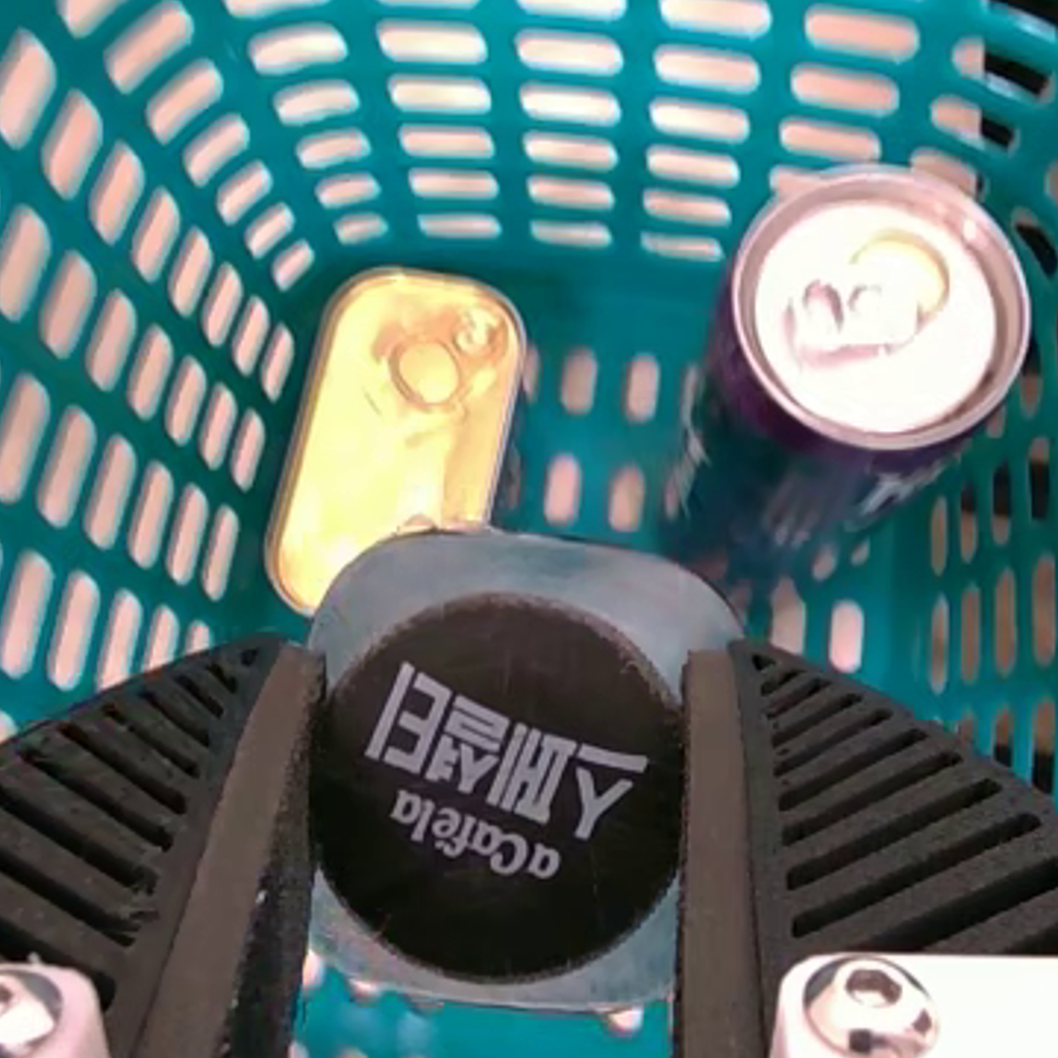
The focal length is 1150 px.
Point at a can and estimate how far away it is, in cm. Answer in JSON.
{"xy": [868, 336], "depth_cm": 20.9}
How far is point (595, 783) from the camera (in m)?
0.11
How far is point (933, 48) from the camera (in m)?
0.26
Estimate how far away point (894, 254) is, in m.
0.21
